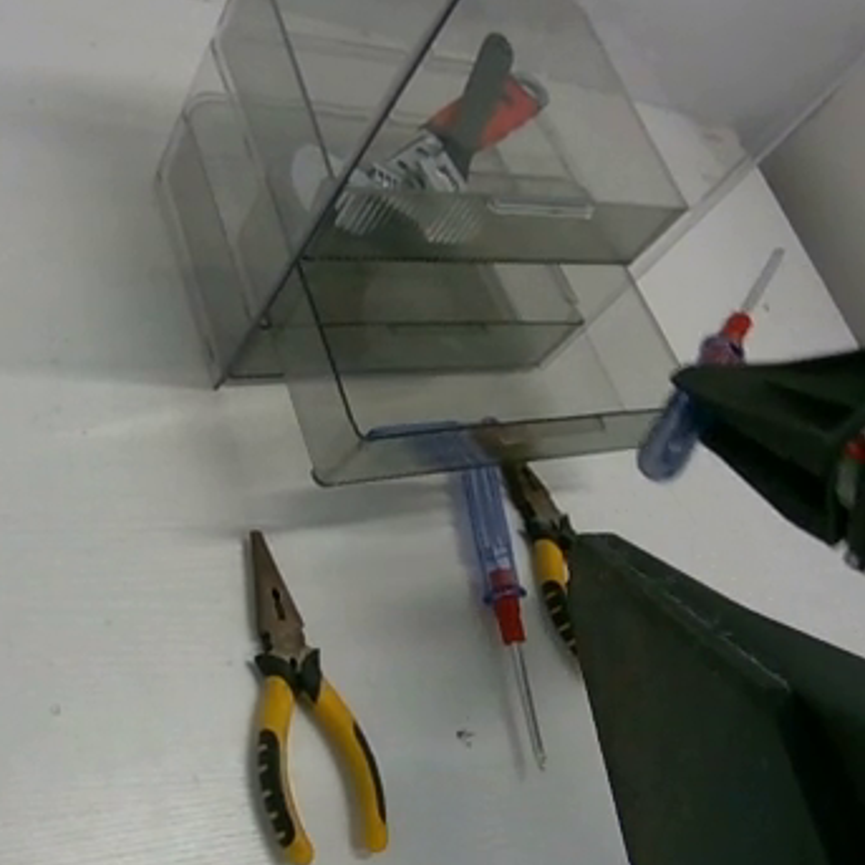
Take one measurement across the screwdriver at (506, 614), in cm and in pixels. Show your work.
True size ~ 16.5 cm
Edge pixels: (479, 468), (532, 753)
Size in the image = sqrt((532 - 479)**2 + (753 - 468)**2) = 290 px
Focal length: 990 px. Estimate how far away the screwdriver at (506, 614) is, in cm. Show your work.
Depth = focal length * true size / size in the image = 990 * 16.5 / 290 = 56.3 cm
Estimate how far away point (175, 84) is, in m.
0.667
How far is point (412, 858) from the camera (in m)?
0.452
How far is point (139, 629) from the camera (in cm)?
45.7
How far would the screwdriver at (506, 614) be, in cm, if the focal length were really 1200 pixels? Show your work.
Depth = focal length * true size / size in the image = 1200 * 16.5 / 290 = 68.3 cm
